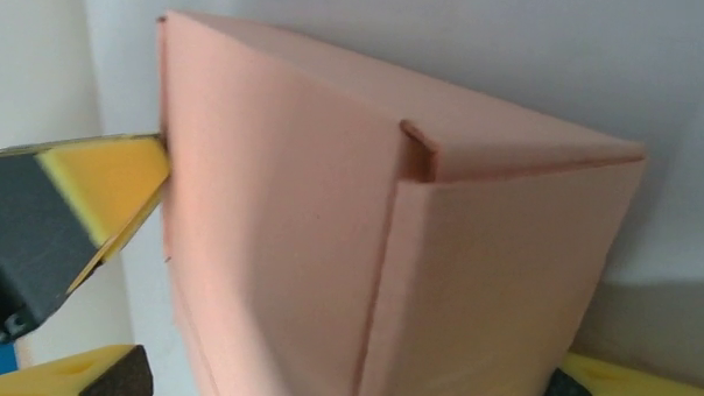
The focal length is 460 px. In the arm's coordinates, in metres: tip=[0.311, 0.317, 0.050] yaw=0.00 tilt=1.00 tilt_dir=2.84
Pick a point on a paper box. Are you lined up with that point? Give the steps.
Paper box: at (389, 234)
Where the gripper would land if lowered vertically: (335, 368)
Gap right in the picture ~ 0.030 m
Gap up in the picture ~ 0.038 m
Picture right, in the arm's axes = (cos(yaw), sin(yaw)) = (cos(0.00), sin(0.00)) = (1.000, 0.000)
Picture up, in the arm's axes = (-sin(yaw), cos(yaw)) = (0.000, 1.000)
Move = gap right * picture right + gap up * picture up = 0.030 * (1.000, 0.000) + 0.038 * (0.000, 1.000) = (0.030, 0.038) m
New position = tip + move = (0.311, 0.317) + (0.030, 0.038) = (0.341, 0.355) m
Length of the move = sqrt(0.030**2 + 0.038**2) = 0.048 m
Lined up (within 0.02 m)? 0.048 >= 0.02, so no
